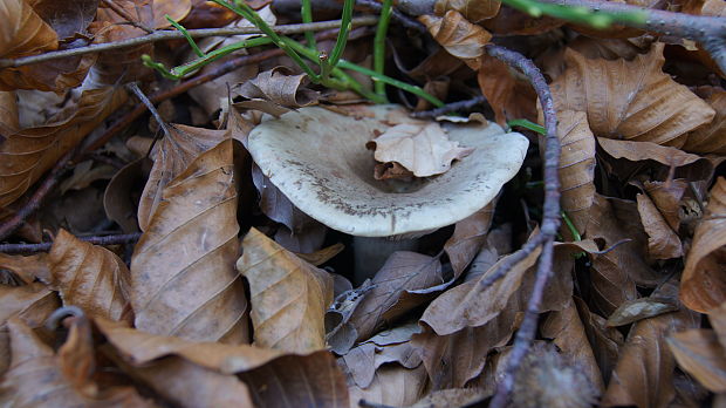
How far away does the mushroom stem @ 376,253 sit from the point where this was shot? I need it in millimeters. Approx. 269 mm
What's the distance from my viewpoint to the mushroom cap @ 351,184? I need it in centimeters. Approx. 24.5 cm
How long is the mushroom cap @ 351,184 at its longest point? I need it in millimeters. Approx. 85 mm
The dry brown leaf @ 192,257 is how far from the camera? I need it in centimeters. Approx. 21.1 cm
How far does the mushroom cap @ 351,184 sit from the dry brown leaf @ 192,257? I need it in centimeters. Approx. 6.3 cm
